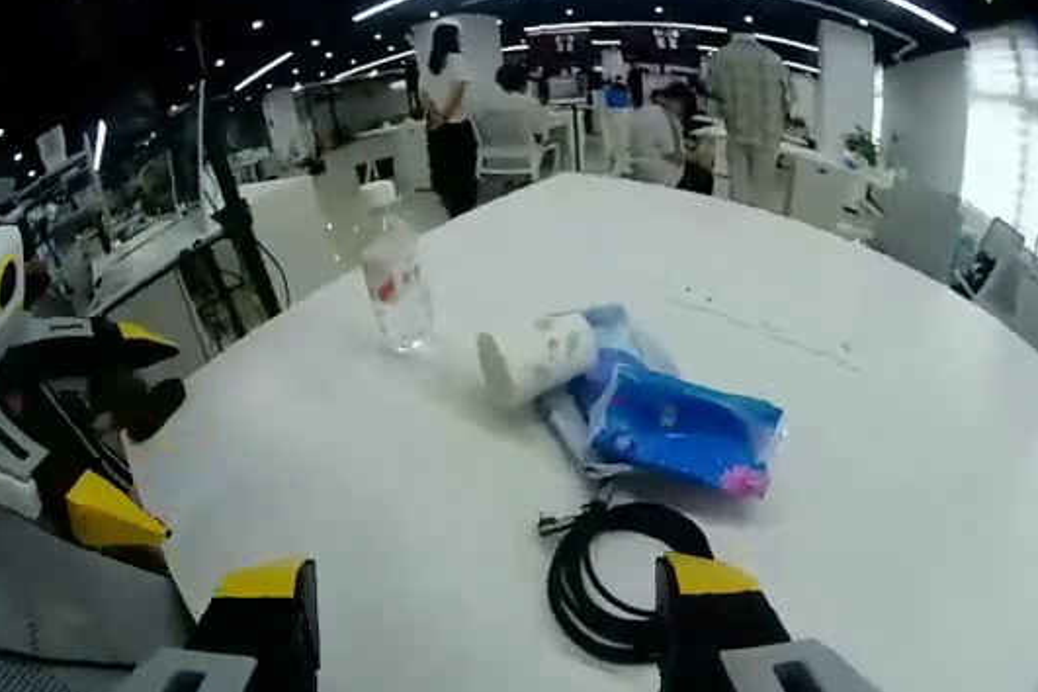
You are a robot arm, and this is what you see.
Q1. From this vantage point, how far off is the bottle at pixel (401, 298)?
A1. 15 inches

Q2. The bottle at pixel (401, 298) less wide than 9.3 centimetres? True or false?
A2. true

